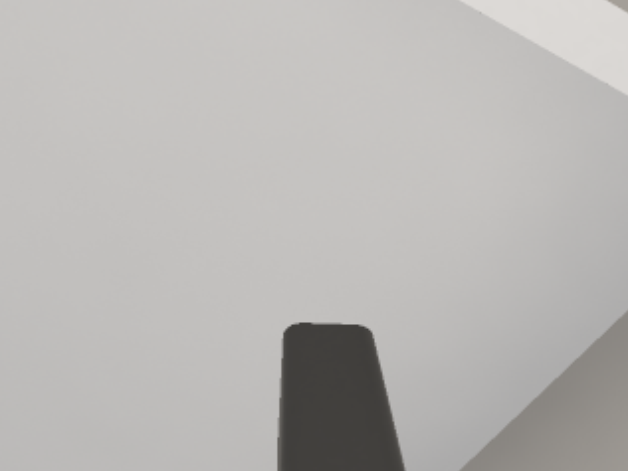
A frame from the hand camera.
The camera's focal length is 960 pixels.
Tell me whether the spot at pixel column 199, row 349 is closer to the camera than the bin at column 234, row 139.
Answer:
No.
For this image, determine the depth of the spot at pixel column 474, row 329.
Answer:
Approximately 17.5 cm.
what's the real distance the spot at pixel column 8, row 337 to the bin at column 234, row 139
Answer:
approx 6.3 cm
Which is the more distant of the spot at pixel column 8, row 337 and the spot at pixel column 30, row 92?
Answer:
The spot at pixel column 8, row 337 sits farther back.
